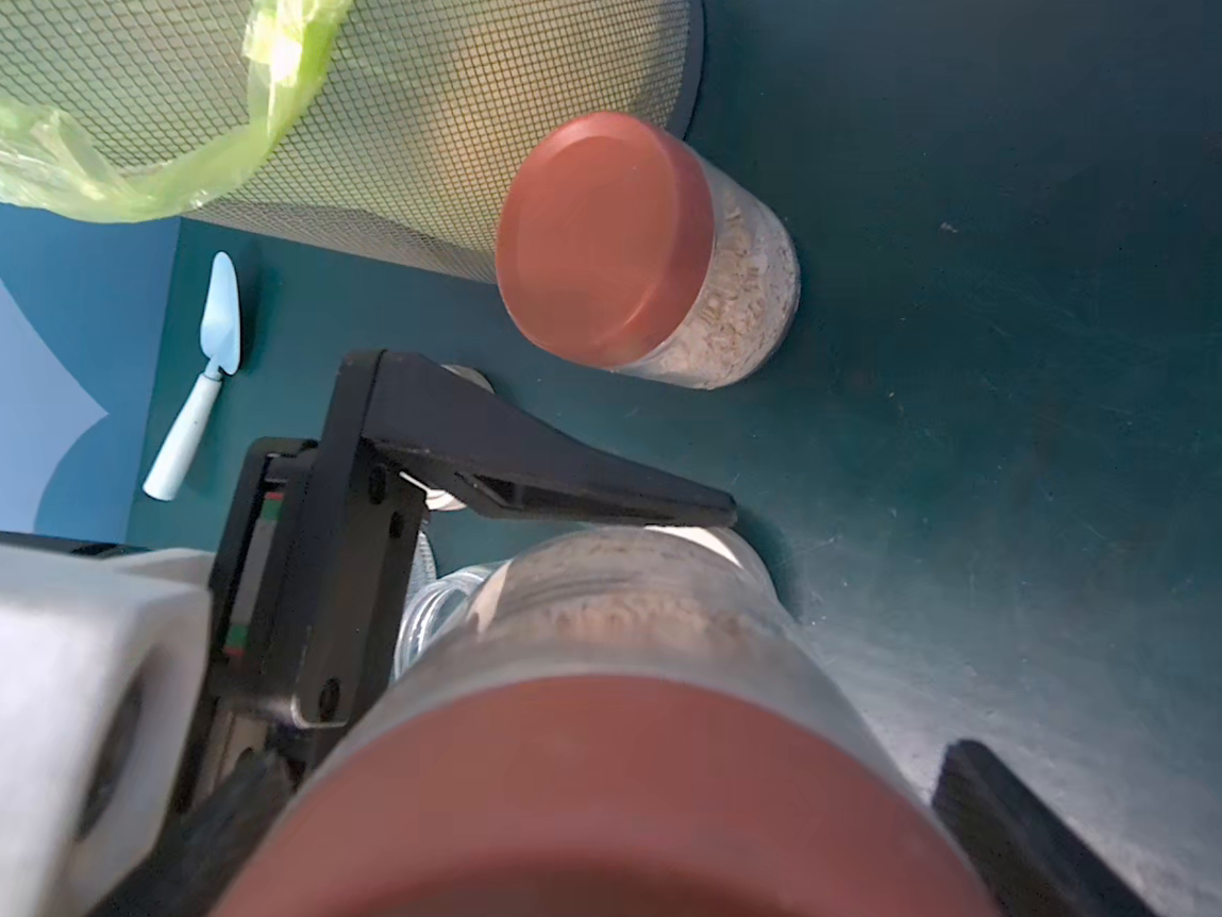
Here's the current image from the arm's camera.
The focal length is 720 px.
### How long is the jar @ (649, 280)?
Looks like 4.8in.

